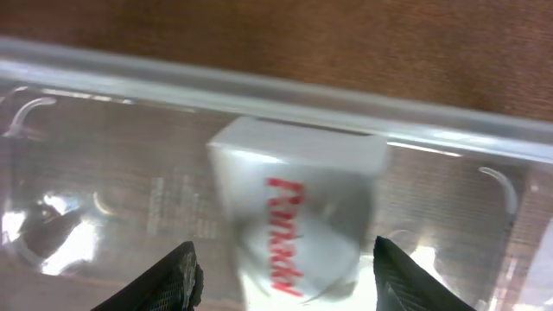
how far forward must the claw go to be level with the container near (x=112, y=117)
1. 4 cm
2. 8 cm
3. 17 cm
2.
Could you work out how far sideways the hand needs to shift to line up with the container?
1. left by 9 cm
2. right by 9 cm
1.
